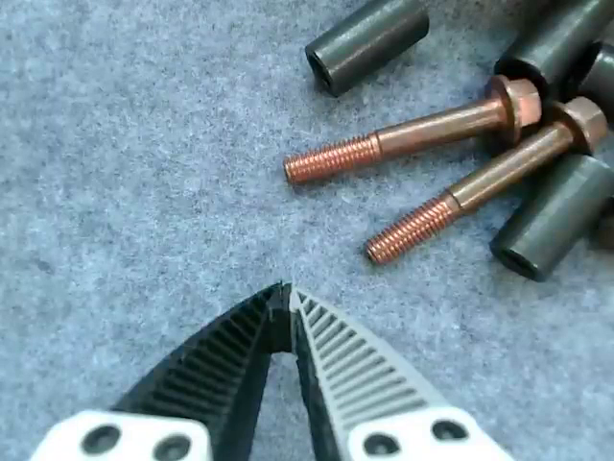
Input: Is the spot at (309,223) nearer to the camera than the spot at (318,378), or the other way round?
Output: the spot at (318,378)
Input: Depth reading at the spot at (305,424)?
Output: about 13.0cm
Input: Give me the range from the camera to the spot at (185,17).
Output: about 13.9cm
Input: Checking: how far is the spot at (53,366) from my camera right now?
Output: about 13.4cm
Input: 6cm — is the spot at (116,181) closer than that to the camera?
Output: nope
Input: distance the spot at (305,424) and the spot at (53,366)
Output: about 8.0cm
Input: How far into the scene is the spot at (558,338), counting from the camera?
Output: about 12.7cm
